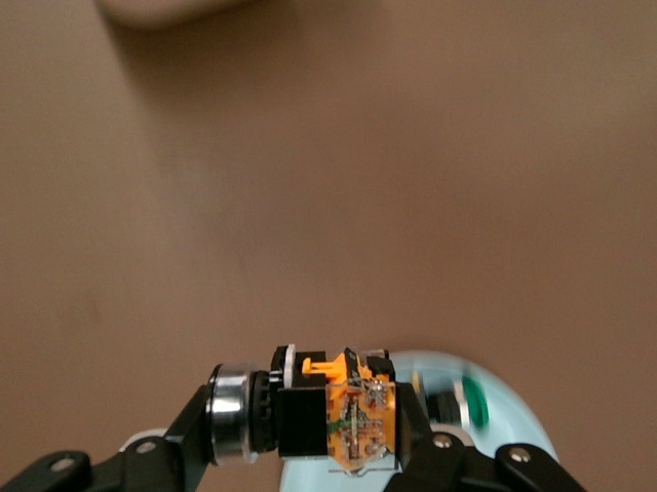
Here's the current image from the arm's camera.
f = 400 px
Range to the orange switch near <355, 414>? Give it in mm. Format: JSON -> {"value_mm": 129}
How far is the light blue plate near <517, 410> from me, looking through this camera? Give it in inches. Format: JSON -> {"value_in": 10.5}
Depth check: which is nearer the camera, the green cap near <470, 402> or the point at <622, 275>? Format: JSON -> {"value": "green cap near <470, 402>"}
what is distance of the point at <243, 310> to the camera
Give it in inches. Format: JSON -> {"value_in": 11.7}
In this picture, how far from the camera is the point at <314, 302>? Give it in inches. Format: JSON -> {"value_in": 11.9}
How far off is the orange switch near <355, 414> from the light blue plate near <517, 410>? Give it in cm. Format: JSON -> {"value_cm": 18.9}
